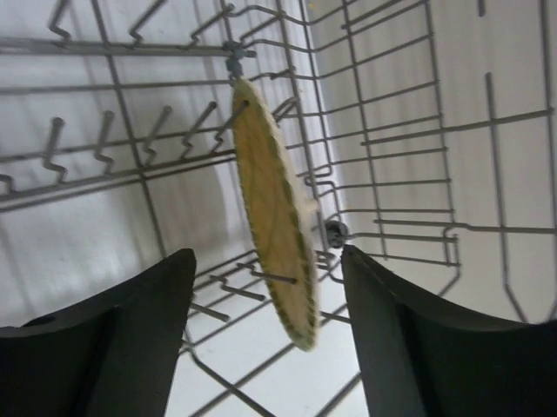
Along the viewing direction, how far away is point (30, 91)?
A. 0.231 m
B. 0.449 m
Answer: A
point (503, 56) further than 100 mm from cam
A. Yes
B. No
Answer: A
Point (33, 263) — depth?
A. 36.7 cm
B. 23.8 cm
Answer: B
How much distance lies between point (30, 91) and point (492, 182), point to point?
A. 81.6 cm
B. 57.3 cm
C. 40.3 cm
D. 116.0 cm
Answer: C
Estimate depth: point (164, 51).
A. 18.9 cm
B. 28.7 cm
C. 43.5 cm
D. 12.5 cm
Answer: B
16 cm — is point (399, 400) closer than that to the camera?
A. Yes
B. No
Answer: A
